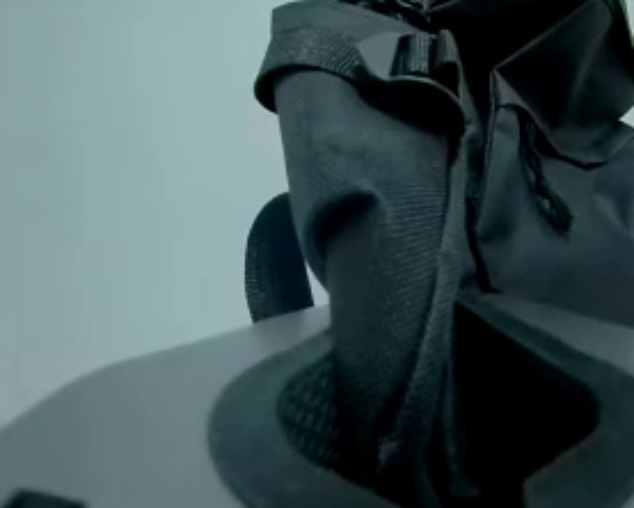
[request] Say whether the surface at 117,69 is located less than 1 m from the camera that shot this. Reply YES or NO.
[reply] YES.
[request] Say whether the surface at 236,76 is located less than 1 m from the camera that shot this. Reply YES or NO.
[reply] YES.
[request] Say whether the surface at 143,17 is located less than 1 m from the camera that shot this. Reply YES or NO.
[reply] YES.
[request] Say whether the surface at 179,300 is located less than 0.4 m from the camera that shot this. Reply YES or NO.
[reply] NO.
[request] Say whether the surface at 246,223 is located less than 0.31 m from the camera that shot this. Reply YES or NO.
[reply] NO.
